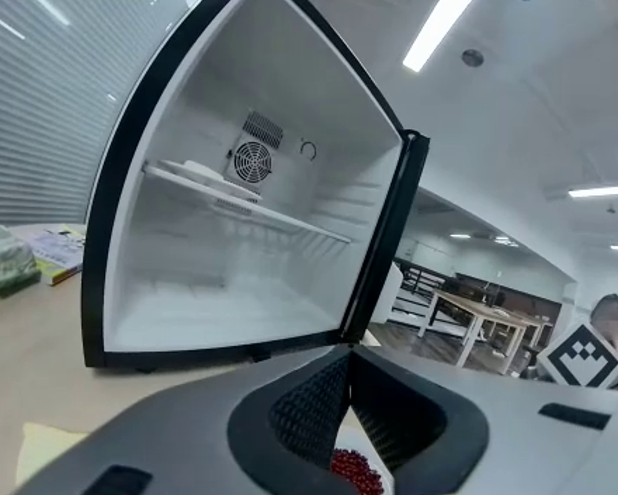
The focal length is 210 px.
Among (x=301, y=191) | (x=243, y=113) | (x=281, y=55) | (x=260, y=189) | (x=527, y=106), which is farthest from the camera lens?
(x=527, y=106)

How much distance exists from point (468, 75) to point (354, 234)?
10.368 feet

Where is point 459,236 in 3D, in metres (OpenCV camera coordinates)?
(3.169, -0.224, 3.787)

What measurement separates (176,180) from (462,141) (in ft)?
11.886

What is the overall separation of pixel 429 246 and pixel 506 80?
328.4 centimetres

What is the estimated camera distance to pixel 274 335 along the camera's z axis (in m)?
0.318

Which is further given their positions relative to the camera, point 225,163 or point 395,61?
point 395,61

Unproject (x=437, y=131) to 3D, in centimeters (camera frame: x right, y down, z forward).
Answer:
(181.2, -172.1, 249.9)

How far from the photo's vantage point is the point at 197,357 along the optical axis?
9.32 inches

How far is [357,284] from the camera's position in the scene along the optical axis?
42.1cm

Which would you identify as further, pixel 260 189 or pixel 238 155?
pixel 260 189

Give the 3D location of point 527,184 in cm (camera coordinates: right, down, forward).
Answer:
(375.1, -112.6, 245.1)

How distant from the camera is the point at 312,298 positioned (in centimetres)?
47.2

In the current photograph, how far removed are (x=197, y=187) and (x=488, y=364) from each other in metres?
3.707

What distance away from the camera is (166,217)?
0.350 m

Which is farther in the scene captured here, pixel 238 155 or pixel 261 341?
pixel 238 155

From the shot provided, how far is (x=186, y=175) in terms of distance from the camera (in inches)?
8.82

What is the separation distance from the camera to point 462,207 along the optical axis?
9.309 ft

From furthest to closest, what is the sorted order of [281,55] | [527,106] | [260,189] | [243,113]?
[527,106]
[260,189]
[243,113]
[281,55]

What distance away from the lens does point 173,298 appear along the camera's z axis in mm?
305

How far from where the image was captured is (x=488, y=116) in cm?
204.6

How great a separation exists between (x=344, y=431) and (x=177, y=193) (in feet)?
1.431

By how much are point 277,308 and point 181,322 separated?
0.614ft
